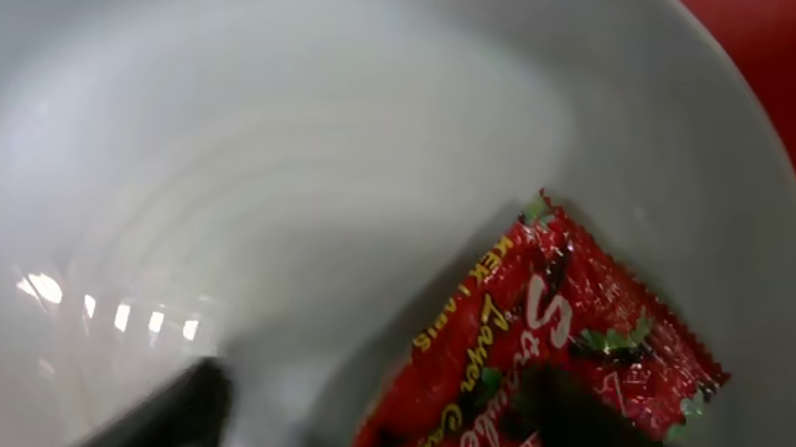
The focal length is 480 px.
Taken left-right from the claw, the red shiny wrapper at x=551, y=305 is located 35 millimetres to the right.
Relative to where the jaws point in the wrist view, the red shiny wrapper at x=551, y=305 is 14 millimetres up.
The fingertips would draw even with the red shiny wrapper at x=551, y=305 after a forward move of 7 millimetres.
